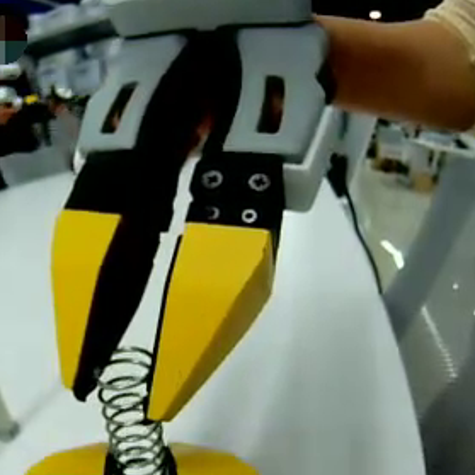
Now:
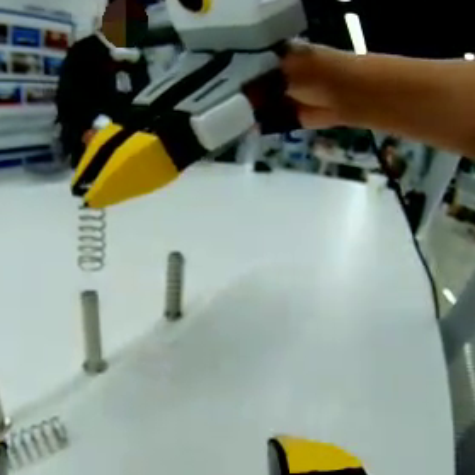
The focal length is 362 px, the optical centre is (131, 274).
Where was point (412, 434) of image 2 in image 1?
[372, 442]
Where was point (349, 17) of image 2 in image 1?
out of view
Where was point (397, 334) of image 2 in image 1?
[338, 323]
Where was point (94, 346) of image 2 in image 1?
out of view
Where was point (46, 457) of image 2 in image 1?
out of view
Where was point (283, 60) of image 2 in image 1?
moved
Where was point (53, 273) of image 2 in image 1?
out of view
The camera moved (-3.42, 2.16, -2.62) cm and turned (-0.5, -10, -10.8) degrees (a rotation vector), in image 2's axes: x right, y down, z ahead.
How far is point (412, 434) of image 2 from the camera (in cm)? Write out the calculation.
In image 1: (372, 442)
Lens distortion: too large to triangulate
Estimated depth: about 16.0 cm
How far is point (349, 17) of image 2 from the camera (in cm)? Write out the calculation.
In image 1: out of view, so can't triangulate
Estimated depth: about 286.3 cm
